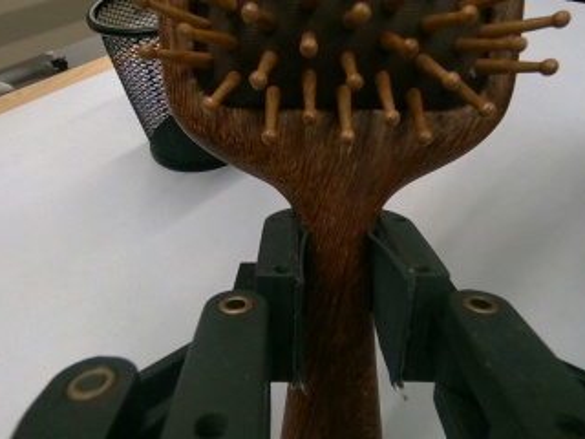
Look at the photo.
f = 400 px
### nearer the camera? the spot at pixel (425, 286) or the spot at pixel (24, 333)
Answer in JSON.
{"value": "spot at pixel (425, 286)"}

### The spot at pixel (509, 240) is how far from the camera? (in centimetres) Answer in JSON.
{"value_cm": 21.0}

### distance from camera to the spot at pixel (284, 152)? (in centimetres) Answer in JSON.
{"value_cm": 8.4}

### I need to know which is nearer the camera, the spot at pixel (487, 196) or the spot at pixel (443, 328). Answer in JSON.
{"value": "spot at pixel (443, 328)"}

